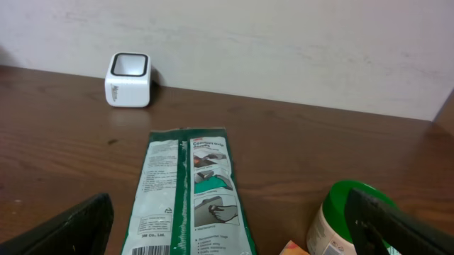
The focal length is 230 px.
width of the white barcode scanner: 8.8 cm.
